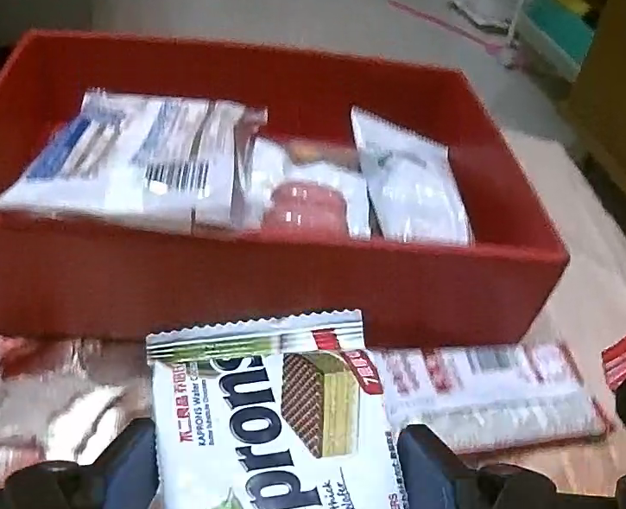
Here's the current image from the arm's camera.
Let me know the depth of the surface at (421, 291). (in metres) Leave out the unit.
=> 0.292
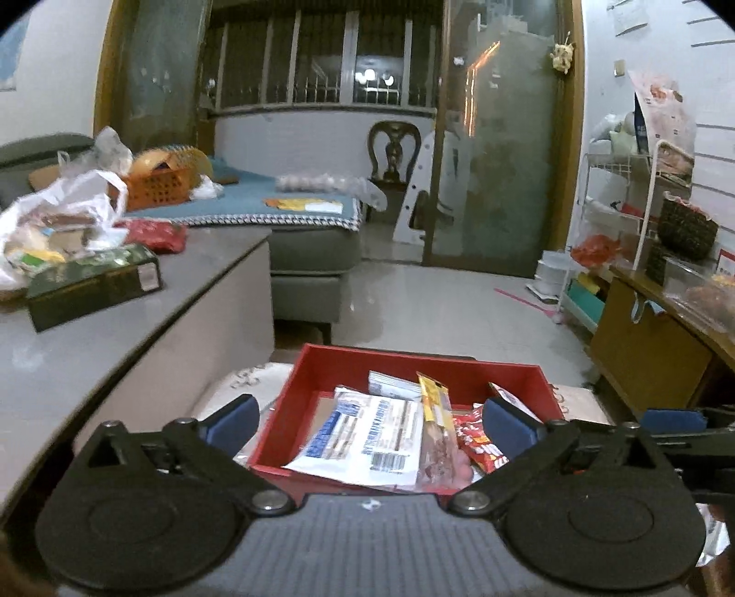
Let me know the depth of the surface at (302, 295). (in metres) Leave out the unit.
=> 0.892
